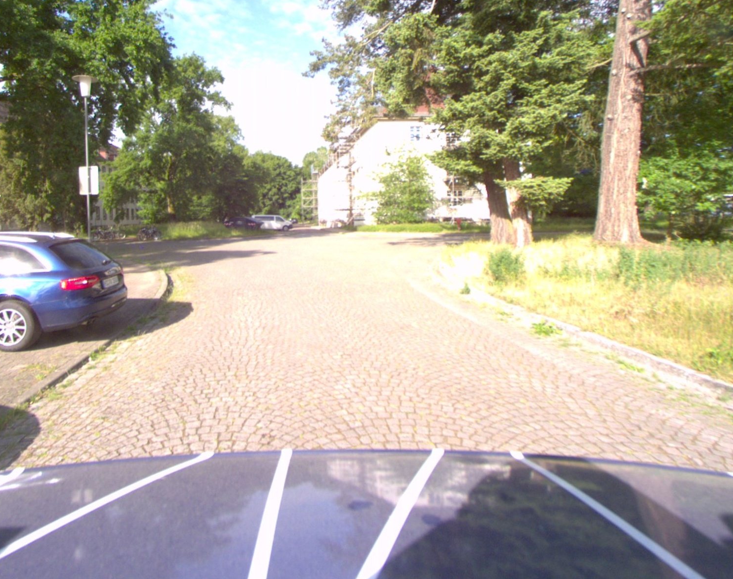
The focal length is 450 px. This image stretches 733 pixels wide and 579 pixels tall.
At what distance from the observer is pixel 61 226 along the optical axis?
3990 centimetres

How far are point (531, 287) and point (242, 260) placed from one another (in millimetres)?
10953

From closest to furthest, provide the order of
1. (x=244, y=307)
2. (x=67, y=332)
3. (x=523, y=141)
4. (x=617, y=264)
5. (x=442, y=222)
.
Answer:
(x=67, y=332) → (x=244, y=307) → (x=617, y=264) → (x=523, y=141) → (x=442, y=222)

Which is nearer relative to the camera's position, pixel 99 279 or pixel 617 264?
pixel 99 279

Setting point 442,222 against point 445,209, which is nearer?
point 442,222

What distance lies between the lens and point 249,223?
3875 cm

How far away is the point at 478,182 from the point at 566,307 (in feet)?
27.4

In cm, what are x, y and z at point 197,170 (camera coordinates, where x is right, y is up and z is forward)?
(-2226, 1541, 5457)

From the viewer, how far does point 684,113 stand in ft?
45.1

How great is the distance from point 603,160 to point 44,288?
1443cm

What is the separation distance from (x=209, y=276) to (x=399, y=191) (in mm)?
38032

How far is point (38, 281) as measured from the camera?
4.98 metres

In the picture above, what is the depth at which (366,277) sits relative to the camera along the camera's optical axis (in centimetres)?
1230

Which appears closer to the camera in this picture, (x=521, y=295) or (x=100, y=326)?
(x=100, y=326)

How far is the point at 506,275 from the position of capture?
942 centimetres

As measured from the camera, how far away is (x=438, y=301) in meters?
9.49

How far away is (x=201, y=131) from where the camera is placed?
49385mm

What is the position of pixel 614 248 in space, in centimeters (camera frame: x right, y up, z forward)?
(672, 124, 1391)

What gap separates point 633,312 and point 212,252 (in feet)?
59.5

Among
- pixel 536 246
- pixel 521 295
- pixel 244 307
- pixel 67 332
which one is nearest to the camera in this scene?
pixel 67 332

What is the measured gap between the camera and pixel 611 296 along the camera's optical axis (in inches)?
320

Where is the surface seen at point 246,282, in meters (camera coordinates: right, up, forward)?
(-3.19, 0.16, 11.47)

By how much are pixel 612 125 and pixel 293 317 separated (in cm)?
1122
